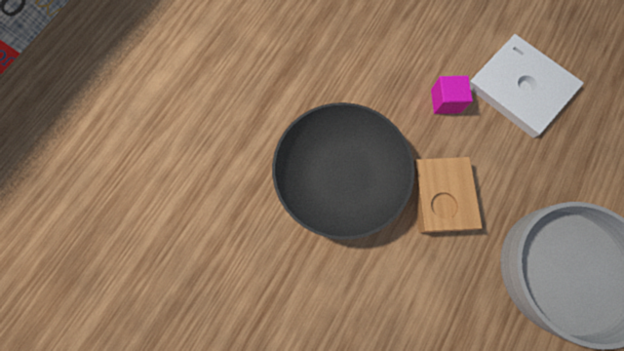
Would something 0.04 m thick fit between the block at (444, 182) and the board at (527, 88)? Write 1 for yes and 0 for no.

1

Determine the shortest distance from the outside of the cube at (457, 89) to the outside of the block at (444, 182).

0.06 m

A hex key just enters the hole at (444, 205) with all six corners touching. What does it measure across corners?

0.03 m

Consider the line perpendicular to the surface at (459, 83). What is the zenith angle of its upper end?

0°

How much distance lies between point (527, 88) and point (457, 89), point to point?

0.10 m

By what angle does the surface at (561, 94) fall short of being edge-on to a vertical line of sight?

90°

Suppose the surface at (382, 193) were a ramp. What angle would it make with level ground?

35°

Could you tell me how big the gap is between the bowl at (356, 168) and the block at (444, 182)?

0.01 m

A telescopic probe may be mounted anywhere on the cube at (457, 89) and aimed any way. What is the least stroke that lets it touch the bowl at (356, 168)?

0.06 m

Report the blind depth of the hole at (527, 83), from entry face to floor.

0.01 m

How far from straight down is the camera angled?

14°

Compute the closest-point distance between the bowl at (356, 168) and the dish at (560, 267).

0.11 m

